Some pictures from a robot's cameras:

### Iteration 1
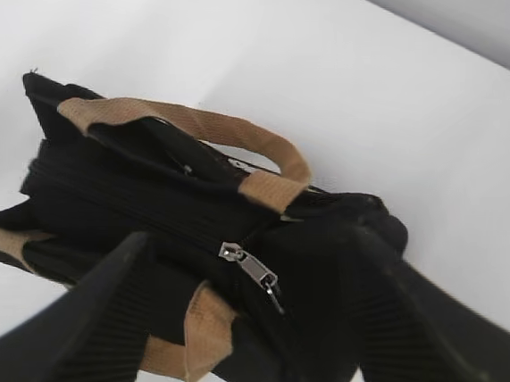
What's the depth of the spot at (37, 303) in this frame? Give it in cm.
43.6 cm
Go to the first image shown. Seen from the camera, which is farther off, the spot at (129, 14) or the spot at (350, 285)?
the spot at (129, 14)

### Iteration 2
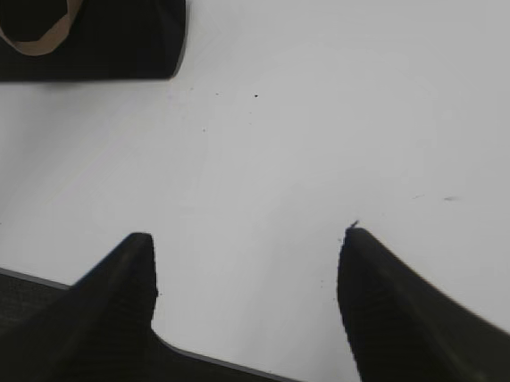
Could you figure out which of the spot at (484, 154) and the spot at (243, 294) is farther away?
the spot at (484, 154)
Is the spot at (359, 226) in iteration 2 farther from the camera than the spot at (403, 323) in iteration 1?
yes
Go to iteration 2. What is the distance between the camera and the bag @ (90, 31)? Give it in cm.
43.9 cm
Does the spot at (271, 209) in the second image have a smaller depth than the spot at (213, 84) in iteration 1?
yes
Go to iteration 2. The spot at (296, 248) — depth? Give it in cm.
35.5 cm
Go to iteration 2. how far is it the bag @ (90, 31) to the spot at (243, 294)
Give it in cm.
30.4 cm
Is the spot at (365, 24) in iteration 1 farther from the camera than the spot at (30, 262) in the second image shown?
yes
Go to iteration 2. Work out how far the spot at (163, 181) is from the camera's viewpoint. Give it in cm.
39.2 cm
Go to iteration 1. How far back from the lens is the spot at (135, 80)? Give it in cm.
47.0 cm
